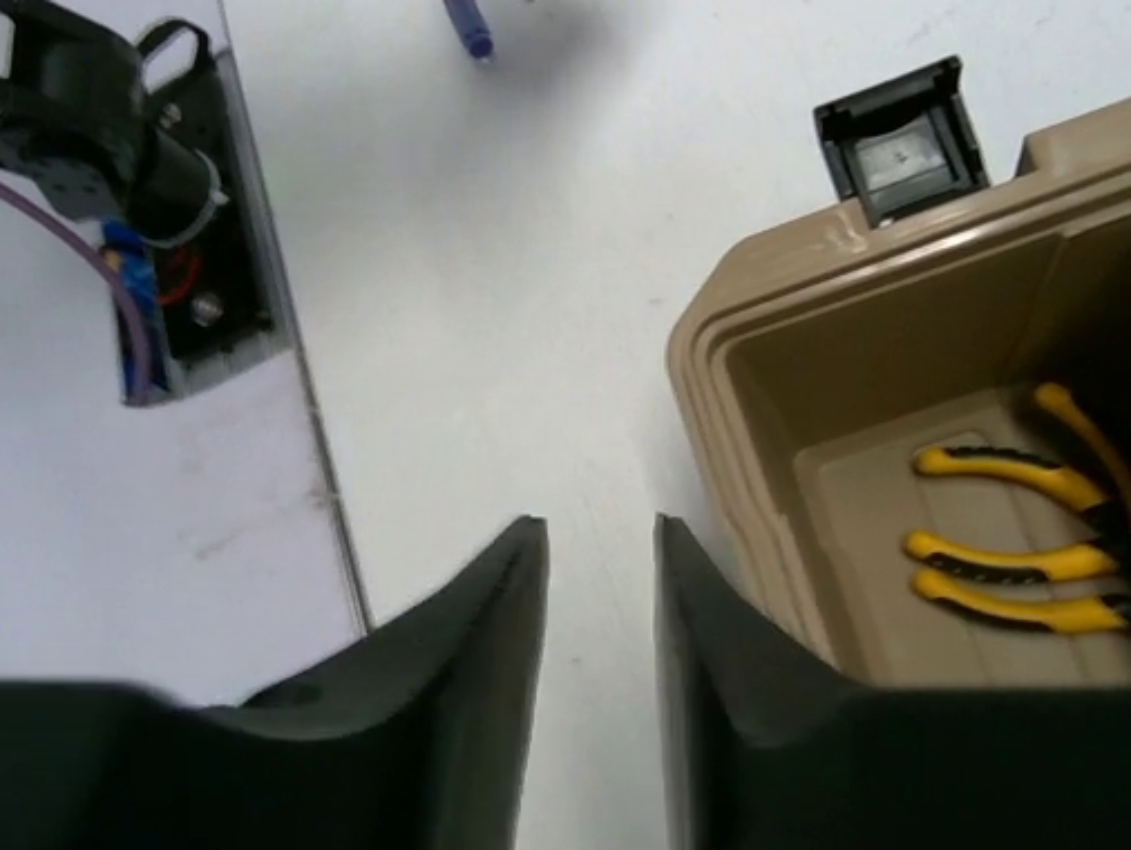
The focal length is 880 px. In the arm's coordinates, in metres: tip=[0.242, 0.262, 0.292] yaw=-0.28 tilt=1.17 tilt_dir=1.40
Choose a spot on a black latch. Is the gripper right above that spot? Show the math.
Black latch: pixel (897, 142)
Going straight down, the gripper lands at: (771, 632)
Error right in the image ≈ 0.064 m
Error up in the image ≈ 0.159 m
Image right, in the arm's axes = (cos(yaw), sin(yaw)) = (cos(-0.28), sin(-0.28)) = (0.961, -0.276)
Image up, in the arm's axes = (-sin(yaw), cos(yaw)) = (0.276, 0.961)
Move = error right × image right + error up × image up = 0.064 × (0.961, -0.276) + 0.159 × (0.276, 0.961) = (0.105, 0.135) m
Goal = tip + move = (0.242, 0.262) + (0.105, 0.135) = (0.347, 0.397) m
Distance to move = √(0.105² + 0.135²) = 0.171 m
Lined up (within 0.02 m)? 0.171 ≥ 0.02, so no
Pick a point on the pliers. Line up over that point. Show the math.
Pliers: pixel (1125, 549)
Going straight down, the gripper lands at: (771, 632)
Error right in the image ≈ 0.149 m
Error up in the image ≈ 0.030 m
Image right, in the arm's axes = (cos(yaw), sin(yaw)) = (cos(-0.28), sin(-0.28)) = (0.961, -0.276)
Image up, in the arm's axes = (-sin(yaw), cos(yaw)) = (0.276, 0.961)
Move = error right × image right + error up × image up = 0.149 × (0.961, -0.276) + 0.030 × (0.276, 0.961) = (0.151, -0.012) m
Goal = tip + move = (0.242, 0.262) + (0.151, -0.012) = (0.393, 0.250) m
Distance to move = √(0.151² + (-0.012)²) = 0.151 m
Lined up already (within 0.02 m)? 0.151 ≥ 0.02, so no
